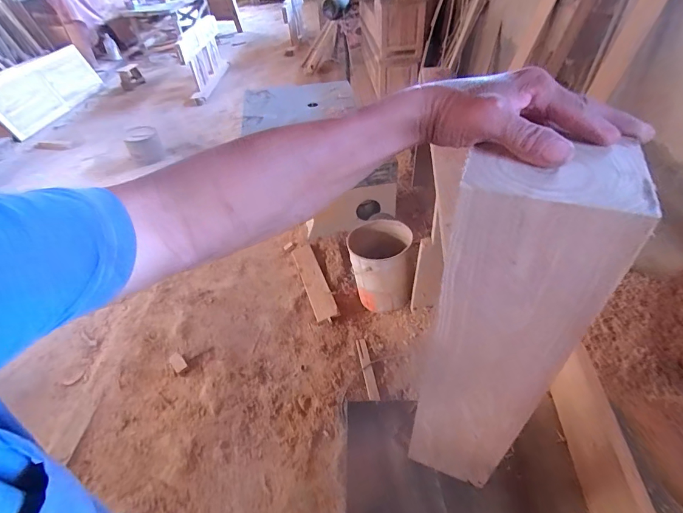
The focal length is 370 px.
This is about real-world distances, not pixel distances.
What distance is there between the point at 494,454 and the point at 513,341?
0.783 ft

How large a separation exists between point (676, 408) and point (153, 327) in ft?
6.281

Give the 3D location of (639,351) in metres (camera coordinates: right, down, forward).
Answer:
(0.746, 0.236, 0.914)

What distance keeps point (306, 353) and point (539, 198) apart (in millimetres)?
1513

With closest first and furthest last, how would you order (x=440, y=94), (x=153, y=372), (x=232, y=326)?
1. (x=440, y=94)
2. (x=153, y=372)
3. (x=232, y=326)

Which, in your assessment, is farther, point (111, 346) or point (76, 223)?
point (111, 346)

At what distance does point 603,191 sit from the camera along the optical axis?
239 millimetres

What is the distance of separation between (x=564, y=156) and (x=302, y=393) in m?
1.423

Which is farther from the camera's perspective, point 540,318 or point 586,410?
point 586,410

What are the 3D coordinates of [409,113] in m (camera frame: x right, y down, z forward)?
(0.056, -0.118, 0.300)

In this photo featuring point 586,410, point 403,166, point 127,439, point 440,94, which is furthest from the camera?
point 403,166

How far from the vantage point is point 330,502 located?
1.308 m

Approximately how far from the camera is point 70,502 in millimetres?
244

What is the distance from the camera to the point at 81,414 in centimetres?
151.1

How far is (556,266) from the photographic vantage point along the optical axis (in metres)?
0.263

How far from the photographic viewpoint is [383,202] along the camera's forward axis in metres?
2.131

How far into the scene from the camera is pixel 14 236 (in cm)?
20.5

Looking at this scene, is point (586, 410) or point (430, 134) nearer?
point (430, 134)

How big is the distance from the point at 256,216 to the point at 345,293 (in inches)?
62.22

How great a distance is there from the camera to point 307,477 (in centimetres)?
129.4

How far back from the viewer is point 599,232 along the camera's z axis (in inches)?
9.26

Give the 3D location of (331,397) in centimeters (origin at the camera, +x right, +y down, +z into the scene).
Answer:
(-4.2, 58.9, 153.0)

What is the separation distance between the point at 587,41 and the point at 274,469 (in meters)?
2.194
